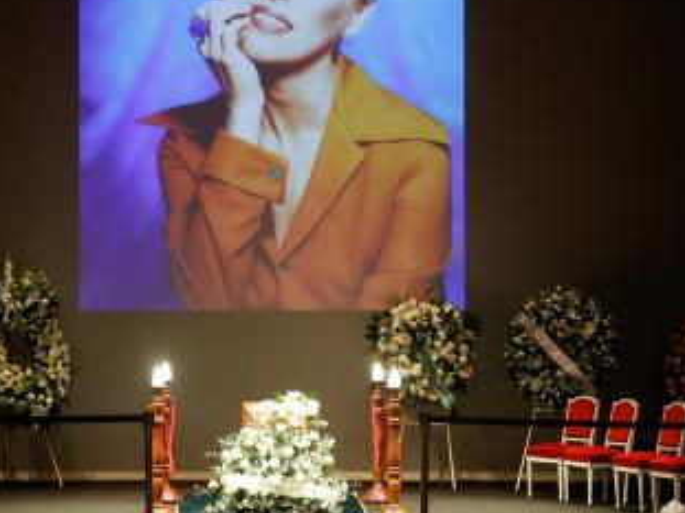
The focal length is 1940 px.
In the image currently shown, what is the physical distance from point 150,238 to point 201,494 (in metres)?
3.02

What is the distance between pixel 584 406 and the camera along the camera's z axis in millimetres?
14977

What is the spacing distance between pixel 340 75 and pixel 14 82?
8.83 feet

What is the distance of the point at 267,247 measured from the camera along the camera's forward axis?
15931mm

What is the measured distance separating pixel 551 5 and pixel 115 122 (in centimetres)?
374

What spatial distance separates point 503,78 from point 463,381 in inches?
104

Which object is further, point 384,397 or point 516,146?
point 516,146

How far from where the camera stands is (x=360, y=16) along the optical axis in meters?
15.9

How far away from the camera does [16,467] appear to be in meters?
15.6

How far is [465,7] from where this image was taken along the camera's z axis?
16.1 meters

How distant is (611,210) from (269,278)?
114 inches

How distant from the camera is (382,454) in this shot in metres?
13.7

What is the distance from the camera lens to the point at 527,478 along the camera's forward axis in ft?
50.3

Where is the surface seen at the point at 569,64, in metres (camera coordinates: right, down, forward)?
(1.89, -1.59, 16.17)

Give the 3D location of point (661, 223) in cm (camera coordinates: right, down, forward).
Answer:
(265, -27, 1616)

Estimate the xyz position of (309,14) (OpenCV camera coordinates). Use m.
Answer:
(-0.27, -1.99, 15.96)

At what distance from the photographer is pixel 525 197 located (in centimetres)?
1616

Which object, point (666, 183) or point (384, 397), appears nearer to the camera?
point (384, 397)

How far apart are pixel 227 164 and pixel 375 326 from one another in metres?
1.86

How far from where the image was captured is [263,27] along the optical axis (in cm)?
1596
